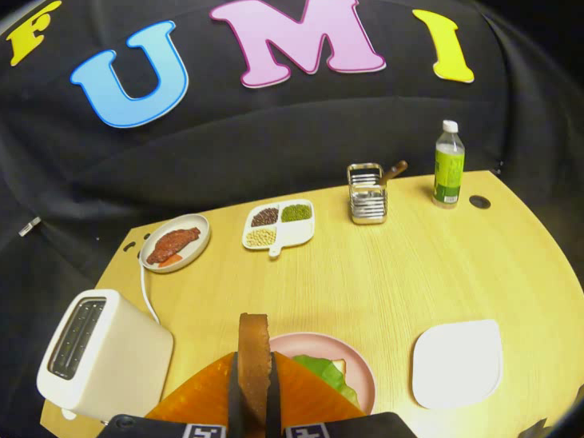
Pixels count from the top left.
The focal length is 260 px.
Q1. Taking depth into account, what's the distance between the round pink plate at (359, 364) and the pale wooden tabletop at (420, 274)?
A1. 20.4 cm

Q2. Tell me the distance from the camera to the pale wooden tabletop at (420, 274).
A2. 40.0 cm

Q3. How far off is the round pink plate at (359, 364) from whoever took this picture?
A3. 28.7 cm

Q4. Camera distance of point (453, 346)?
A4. 27.3 cm

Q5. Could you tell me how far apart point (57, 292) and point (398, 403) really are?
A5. 110.0 cm

